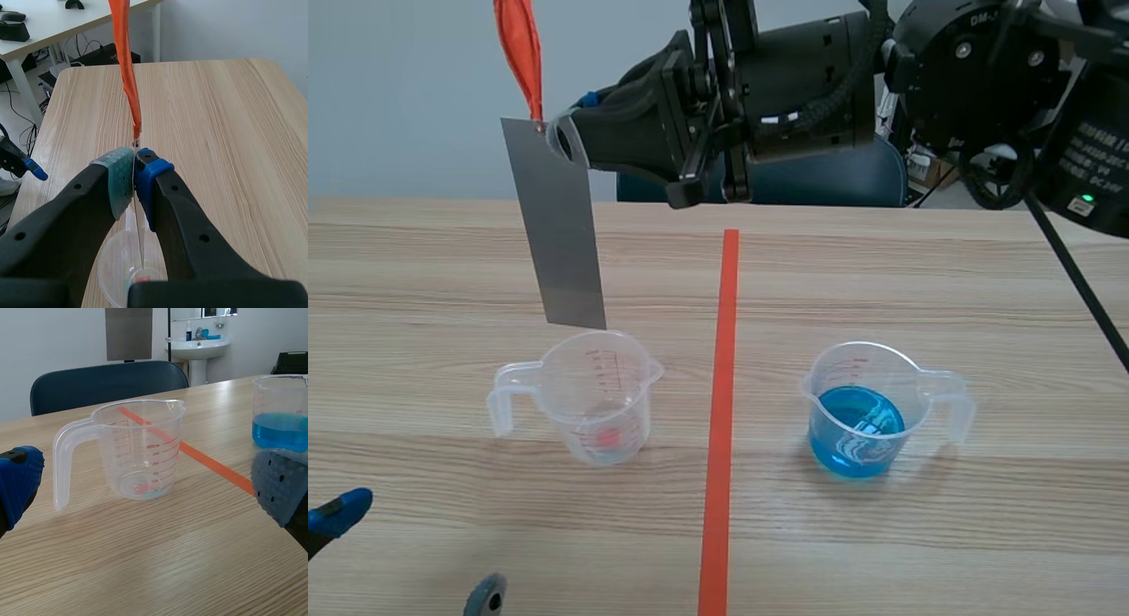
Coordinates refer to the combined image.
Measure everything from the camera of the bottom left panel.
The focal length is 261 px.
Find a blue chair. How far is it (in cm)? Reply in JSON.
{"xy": [108, 386], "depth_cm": 72.3}
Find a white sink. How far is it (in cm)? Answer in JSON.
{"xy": [197, 348], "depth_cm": 202.4}
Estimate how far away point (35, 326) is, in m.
1.362
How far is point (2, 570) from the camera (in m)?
0.201
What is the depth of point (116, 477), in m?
0.264
